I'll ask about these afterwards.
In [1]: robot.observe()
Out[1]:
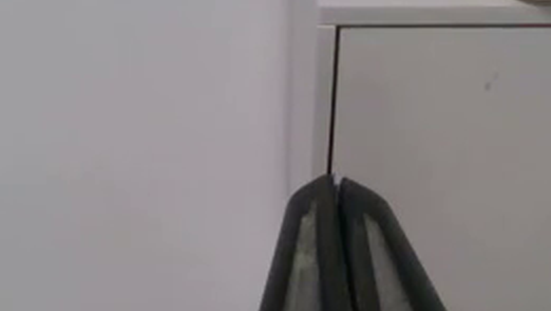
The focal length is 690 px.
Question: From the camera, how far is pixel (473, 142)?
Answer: about 12.8 in

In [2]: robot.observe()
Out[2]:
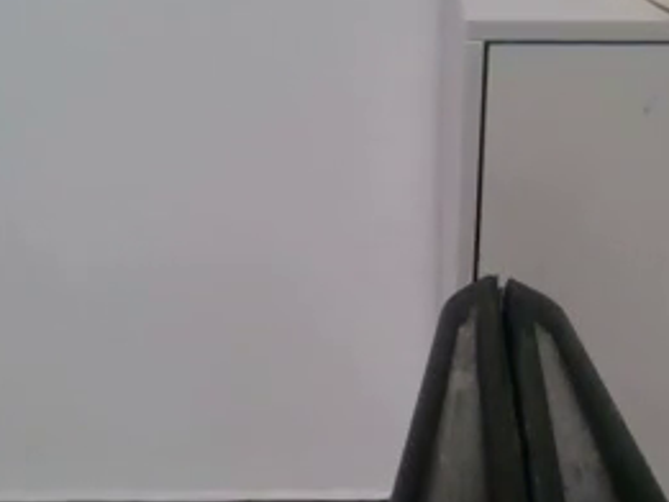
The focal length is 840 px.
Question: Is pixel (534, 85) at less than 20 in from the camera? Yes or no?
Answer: yes

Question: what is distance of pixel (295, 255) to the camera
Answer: about 26.4 in

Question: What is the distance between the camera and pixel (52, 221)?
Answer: about 26.4 in

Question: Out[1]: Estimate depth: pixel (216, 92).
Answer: about 22.3 in

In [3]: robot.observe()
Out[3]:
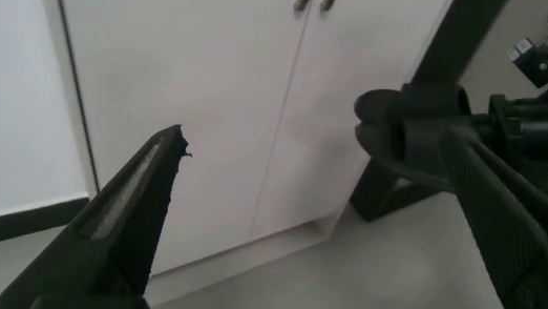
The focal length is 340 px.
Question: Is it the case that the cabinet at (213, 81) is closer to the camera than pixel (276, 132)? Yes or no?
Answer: yes

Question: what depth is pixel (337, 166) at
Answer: about 20.1 in

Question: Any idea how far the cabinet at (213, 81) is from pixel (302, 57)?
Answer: about 3.7 in

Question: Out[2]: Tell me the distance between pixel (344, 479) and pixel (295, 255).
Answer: about 10.6 in

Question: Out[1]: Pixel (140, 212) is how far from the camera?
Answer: about 24.7 in

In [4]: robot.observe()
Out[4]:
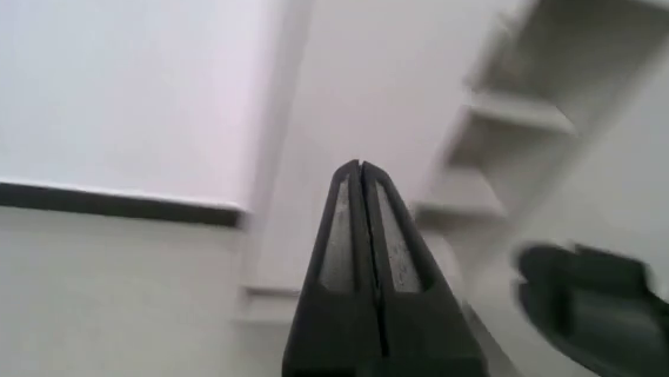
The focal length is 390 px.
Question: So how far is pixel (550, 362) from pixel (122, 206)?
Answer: about 30.6 in

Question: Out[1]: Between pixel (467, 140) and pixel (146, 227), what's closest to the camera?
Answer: pixel (467, 140)

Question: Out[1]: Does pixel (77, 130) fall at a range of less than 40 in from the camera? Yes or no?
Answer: yes

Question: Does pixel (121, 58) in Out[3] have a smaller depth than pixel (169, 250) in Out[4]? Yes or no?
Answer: yes

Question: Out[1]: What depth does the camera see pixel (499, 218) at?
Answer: about 13.9 in

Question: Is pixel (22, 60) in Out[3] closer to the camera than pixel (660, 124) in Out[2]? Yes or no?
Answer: no

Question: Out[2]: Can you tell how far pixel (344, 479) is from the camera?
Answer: about 32.0 in

